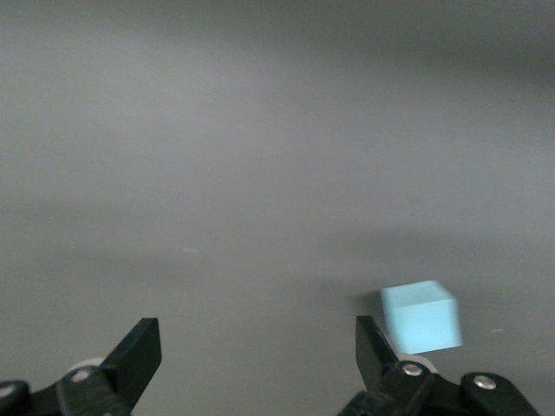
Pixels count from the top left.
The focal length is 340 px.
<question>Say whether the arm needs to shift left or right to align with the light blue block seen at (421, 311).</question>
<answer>right</answer>
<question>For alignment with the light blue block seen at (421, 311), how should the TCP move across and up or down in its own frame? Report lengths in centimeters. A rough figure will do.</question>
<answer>right: 17 and down: 7</answer>
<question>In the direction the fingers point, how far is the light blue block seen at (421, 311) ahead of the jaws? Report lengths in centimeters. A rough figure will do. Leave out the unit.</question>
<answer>22</answer>
